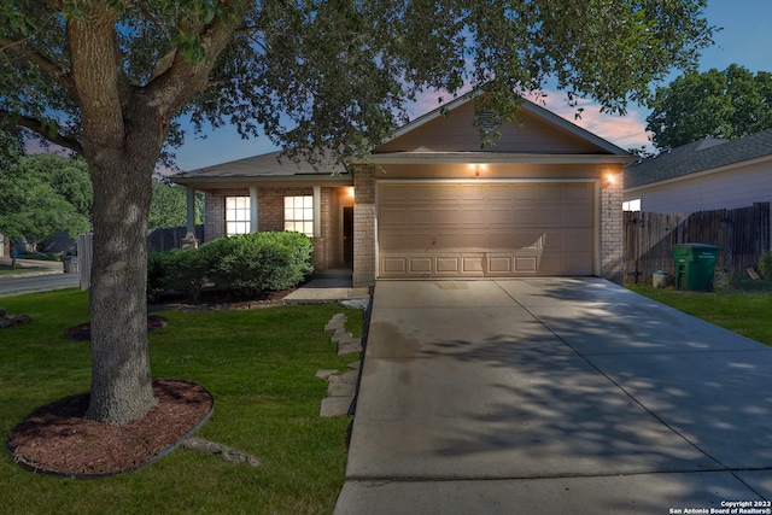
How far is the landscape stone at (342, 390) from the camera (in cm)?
492.2
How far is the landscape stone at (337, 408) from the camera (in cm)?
442.6
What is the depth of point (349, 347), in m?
6.623
